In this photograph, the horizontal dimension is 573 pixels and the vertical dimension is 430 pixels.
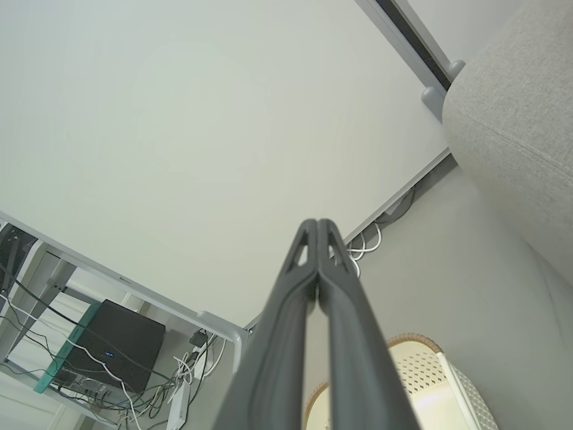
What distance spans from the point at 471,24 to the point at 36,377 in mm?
2119

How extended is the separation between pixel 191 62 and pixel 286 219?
44.0 cm

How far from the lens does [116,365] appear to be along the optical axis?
1802mm

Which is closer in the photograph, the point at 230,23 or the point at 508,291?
the point at 508,291

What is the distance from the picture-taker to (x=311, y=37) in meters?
0.606

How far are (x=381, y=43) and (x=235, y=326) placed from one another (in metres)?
0.981

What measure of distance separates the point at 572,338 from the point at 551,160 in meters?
0.353

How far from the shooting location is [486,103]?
11.80 inches

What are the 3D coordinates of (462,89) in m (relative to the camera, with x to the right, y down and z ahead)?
(0.230, -0.164, 0.355)

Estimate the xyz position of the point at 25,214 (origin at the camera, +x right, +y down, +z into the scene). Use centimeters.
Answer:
(-69.7, -0.2, 83.3)

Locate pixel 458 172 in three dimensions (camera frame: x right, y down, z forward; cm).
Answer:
(47.1, -11.5, 75.2)

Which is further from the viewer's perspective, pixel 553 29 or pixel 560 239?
pixel 553 29

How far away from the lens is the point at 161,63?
0.640 metres

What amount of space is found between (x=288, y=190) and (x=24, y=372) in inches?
59.47

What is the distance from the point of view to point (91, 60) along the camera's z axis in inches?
25.08

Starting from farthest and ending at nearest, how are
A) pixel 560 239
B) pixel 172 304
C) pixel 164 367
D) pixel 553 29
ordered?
pixel 164 367, pixel 172 304, pixel 553 29, pixel 560 239

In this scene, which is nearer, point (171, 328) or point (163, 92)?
point (163, 92)

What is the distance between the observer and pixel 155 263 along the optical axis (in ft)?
3.018

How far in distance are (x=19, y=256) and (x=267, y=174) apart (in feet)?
3.021

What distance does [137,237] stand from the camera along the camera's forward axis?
87.1cm

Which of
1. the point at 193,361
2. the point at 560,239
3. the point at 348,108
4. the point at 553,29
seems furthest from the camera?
the point at 193,361

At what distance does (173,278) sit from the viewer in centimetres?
95.1

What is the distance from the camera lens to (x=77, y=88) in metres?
0.667
